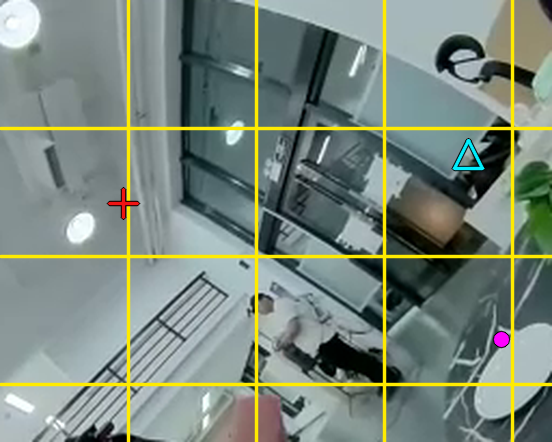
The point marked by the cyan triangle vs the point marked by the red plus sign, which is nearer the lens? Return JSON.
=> {"estimate": "point marked by the cyan triangle"}
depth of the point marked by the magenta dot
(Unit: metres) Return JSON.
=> {"estimate_m": 0.48}
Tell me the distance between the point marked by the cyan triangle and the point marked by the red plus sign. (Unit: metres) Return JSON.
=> {"estimate_m": 5.43}
